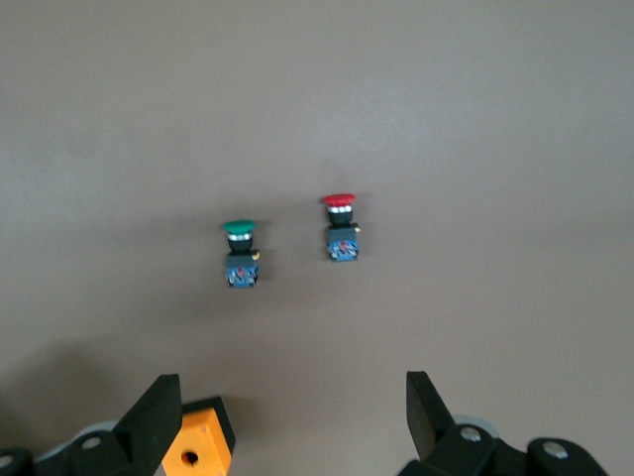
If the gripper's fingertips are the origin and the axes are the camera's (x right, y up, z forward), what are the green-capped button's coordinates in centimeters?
-8.2, 7.4, 29.3

